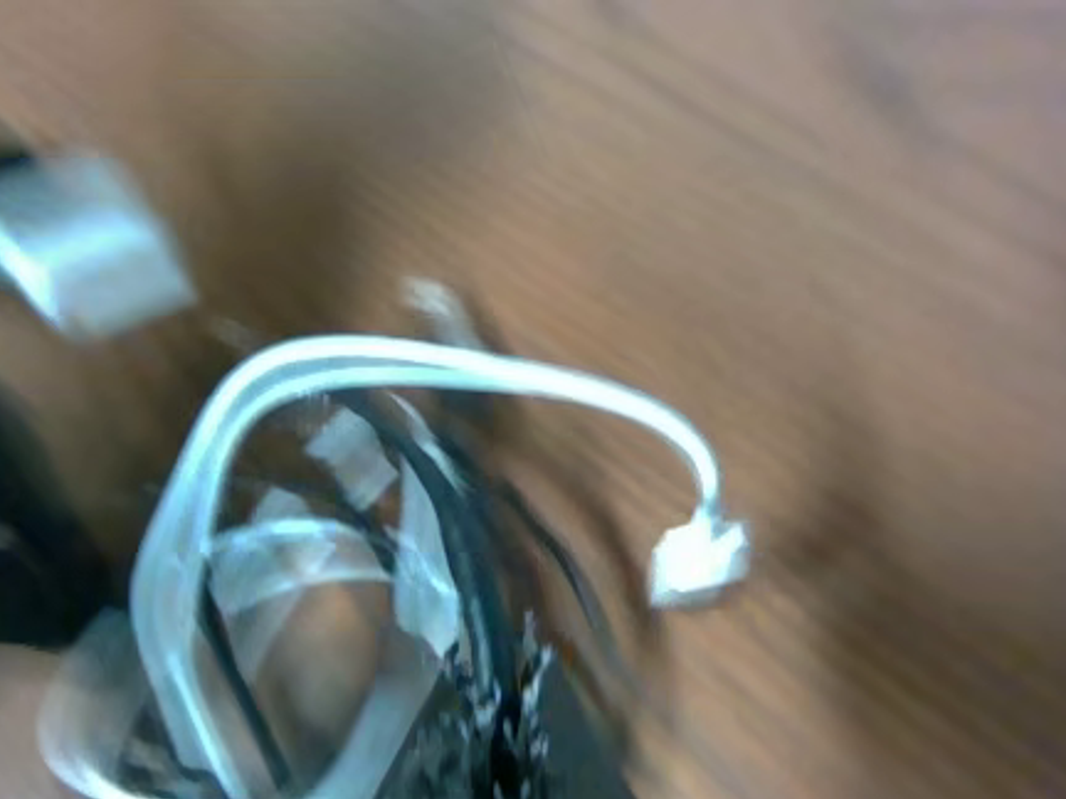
Q: How much is the width of the protruding white plug seen at [704, 546]? Answer in m.
A: 0.025
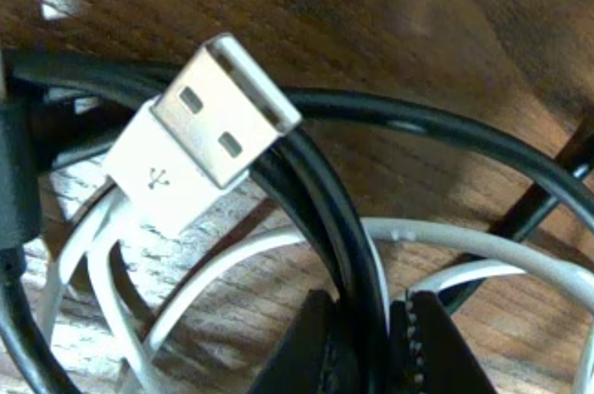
Q: How much is the width of the white USB plug seen at [200, 132]? Answer in m.
A: 0.013
